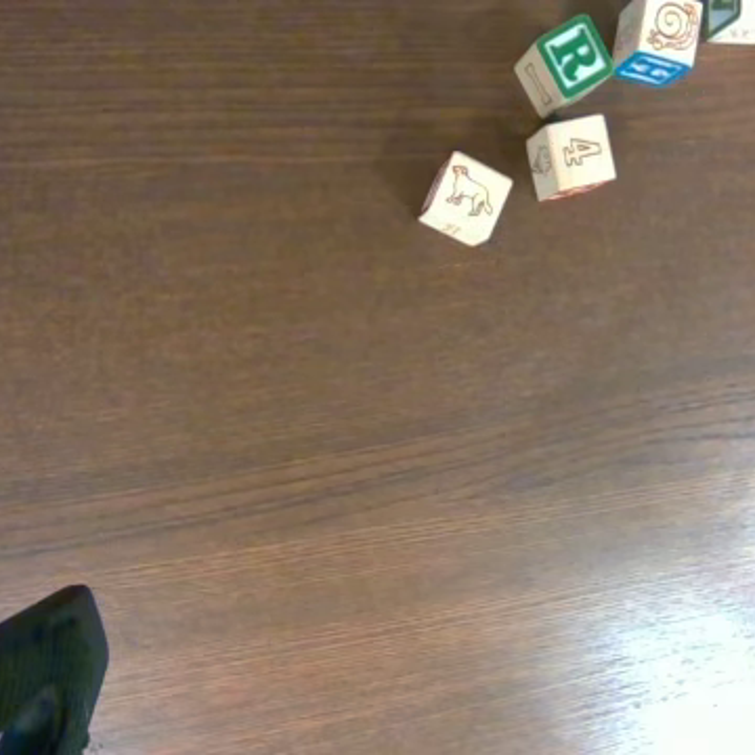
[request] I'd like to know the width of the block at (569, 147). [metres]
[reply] 0.036m
